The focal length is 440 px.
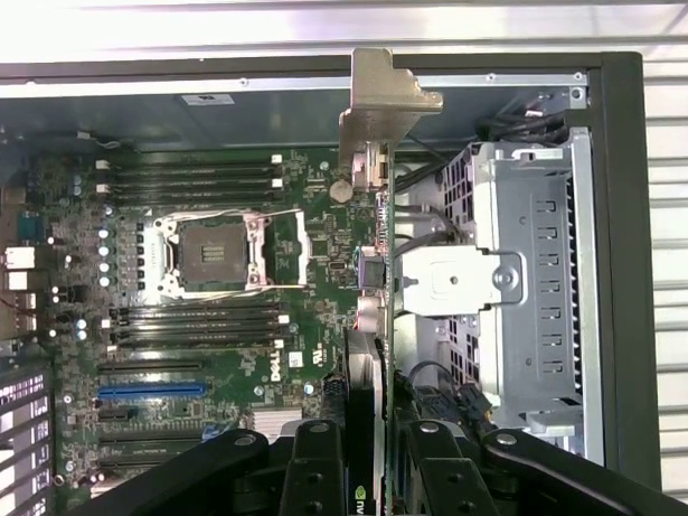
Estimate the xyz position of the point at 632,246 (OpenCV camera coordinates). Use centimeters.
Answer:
(16.2, -0.6, 24.3)

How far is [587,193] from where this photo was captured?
0.24 m

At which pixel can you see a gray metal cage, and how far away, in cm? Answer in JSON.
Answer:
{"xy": [540, 288], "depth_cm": 31.0}

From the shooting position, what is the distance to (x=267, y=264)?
1.252 ft

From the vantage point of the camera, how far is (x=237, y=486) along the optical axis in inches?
3.61

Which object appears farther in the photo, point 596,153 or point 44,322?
point 44,322

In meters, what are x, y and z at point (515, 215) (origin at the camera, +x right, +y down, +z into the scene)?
(0.121, -0.030, 0.310)

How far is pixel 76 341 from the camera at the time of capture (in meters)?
0.38

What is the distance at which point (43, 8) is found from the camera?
41.1 cm

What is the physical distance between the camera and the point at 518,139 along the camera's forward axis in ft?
0.98

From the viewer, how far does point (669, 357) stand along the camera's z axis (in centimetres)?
39.8

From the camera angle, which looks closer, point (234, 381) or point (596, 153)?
point (596, 153)

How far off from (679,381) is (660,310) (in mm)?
67

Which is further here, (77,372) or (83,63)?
(77,372)

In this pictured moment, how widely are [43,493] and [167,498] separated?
389mm

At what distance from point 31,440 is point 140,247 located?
17.6cm

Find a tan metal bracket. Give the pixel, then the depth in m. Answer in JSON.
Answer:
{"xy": [382, 97], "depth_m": 0.120}

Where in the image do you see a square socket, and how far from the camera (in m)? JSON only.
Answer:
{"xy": [222, 256], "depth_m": 0.383}

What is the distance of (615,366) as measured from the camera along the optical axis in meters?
0.24

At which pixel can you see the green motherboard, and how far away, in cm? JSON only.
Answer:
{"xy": [316, 357], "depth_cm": 38.5}

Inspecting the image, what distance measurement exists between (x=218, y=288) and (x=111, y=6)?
286 mm
